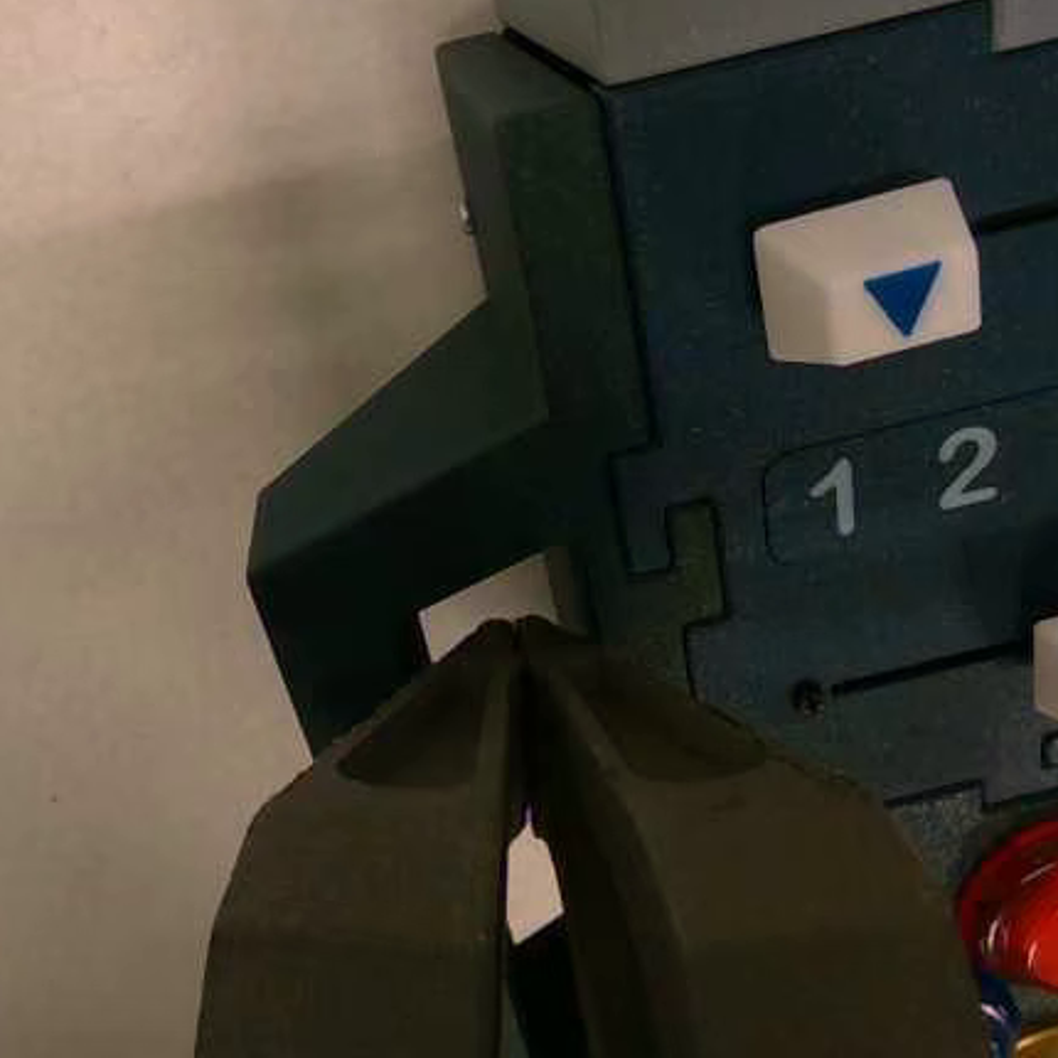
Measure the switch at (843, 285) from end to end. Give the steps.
Actual size ≈ 1.8 cm
Edge pixels: (763, 307), (974, 250)
Apparent size = √((974 - 763)² + (307 - 250)²) = 219 px
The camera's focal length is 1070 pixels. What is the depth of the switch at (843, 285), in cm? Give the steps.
Distance = focal length × actual size / apparent size = 1070 × 1.8 / 219 = 8.8 cm
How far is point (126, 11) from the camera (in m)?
0.166
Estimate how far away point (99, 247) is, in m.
0.183
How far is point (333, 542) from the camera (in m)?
0.112
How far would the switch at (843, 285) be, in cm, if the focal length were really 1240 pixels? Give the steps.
Distance = focal length × actual size / apparent size = 1240 × 1.8 / 219 = 10.2 cm
